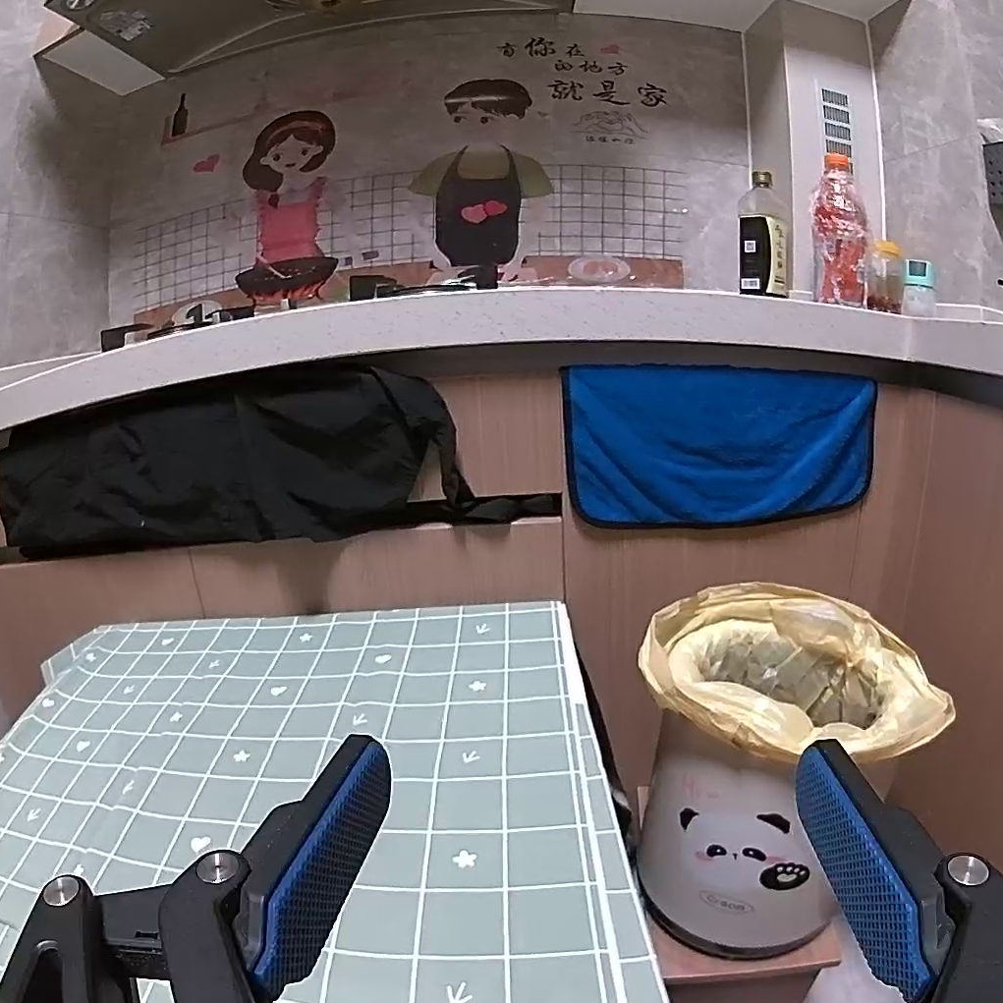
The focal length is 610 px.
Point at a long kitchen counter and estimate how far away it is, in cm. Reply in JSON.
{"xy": [489, 325], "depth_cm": 53.8}
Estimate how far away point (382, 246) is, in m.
0.99
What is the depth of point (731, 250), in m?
1.07
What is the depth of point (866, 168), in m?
0.85
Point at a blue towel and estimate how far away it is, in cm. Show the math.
Pixel: (718, 443)
Endpoints: (720, 366), (720, 528)
Size in pixels = 528 - 366 = 162 px
Actual size ~ 17.6 cm
Depth = focal length * actual size / size in pixels = 610 * 17.6 / 162 = 66.3 cm
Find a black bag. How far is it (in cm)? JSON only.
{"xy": [226, 463], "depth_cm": 54.9}
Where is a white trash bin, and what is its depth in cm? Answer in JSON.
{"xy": [738, 858], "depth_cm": 47.1}
